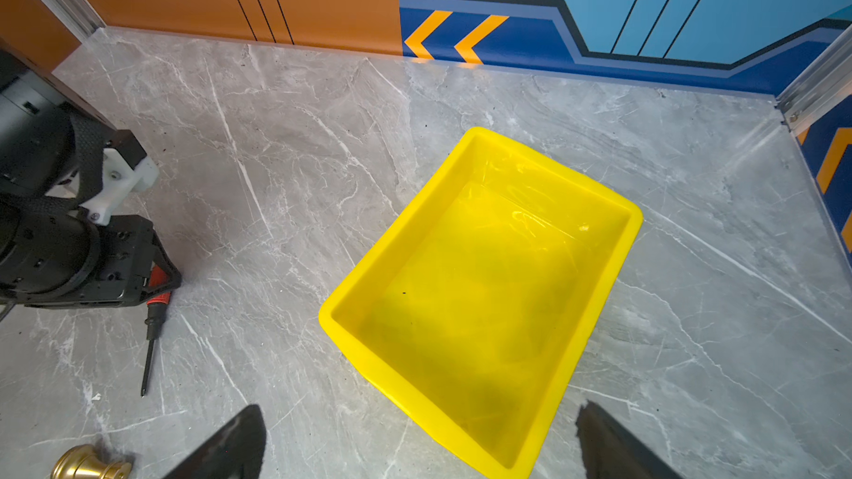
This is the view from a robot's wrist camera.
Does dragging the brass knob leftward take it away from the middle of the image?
Yes.
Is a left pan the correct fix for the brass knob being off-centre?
Yes.
